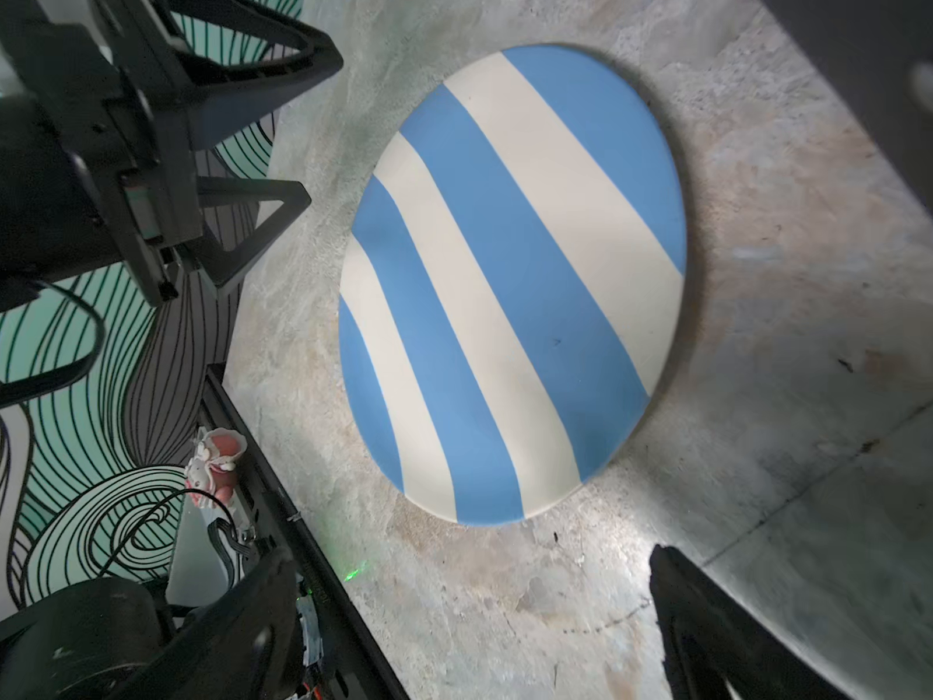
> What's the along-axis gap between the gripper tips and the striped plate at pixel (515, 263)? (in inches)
4.2in.
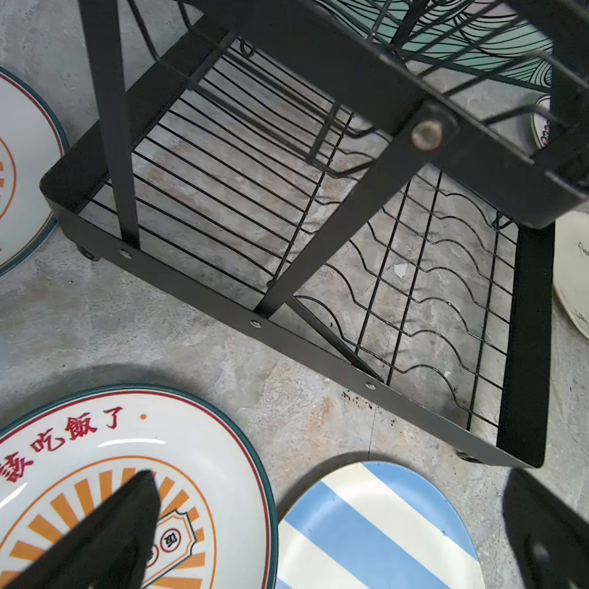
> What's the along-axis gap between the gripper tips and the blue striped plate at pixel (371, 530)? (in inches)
4.4in.
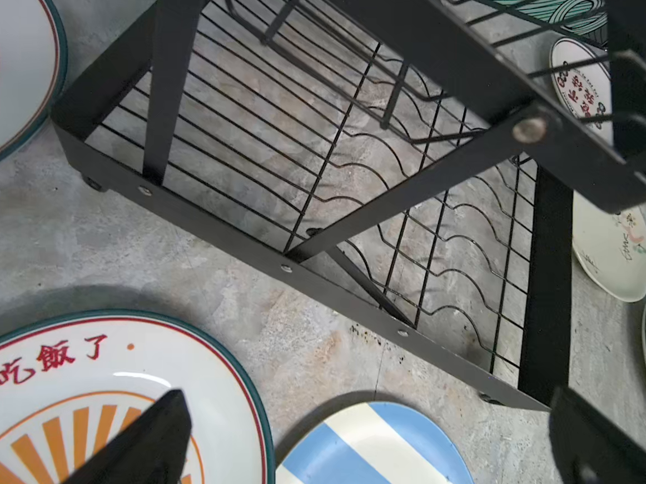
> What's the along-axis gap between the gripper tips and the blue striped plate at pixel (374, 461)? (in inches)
4.2in.
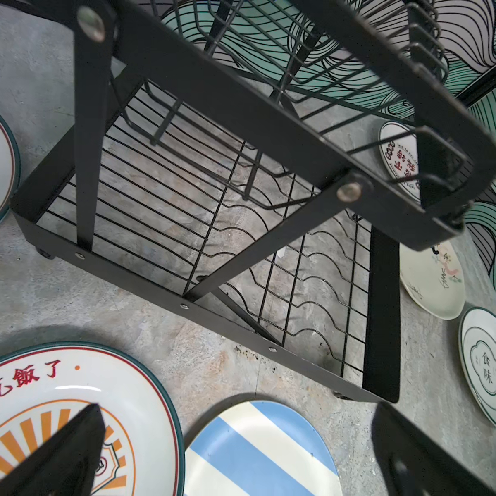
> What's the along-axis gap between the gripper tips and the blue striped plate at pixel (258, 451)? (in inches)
4.4in.
